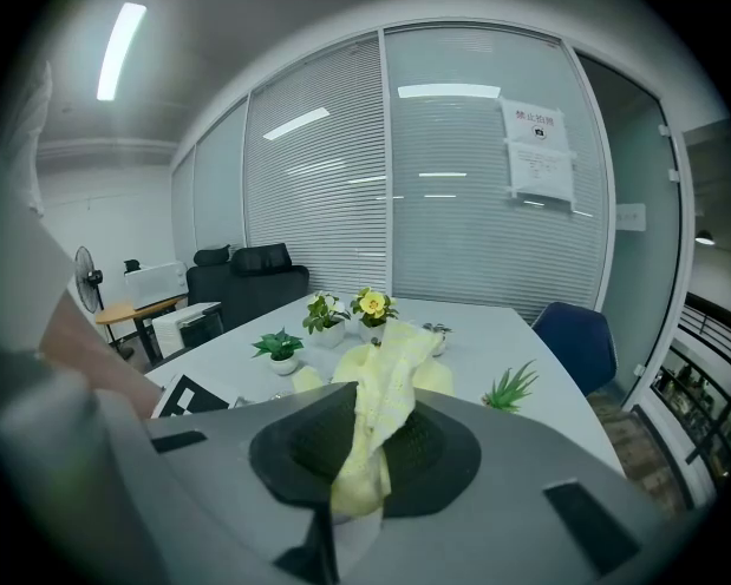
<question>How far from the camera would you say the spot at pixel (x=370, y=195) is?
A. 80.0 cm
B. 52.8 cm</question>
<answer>A.</answer>
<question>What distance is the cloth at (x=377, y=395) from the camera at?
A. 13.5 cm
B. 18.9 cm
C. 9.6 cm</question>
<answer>C.</answer>
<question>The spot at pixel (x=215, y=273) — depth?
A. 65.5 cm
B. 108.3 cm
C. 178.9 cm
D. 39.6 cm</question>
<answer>B.</answer>
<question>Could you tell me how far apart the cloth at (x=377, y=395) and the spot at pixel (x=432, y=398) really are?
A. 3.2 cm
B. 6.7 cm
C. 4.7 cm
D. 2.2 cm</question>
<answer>A.</answer>
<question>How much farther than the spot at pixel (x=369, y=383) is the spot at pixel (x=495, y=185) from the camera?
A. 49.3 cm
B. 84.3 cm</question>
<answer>A.</answer>
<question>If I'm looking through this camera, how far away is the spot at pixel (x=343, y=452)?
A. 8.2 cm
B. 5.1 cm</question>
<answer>A.</answer>
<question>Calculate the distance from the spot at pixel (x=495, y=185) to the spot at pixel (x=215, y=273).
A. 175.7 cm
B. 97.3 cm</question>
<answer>A.</answer>
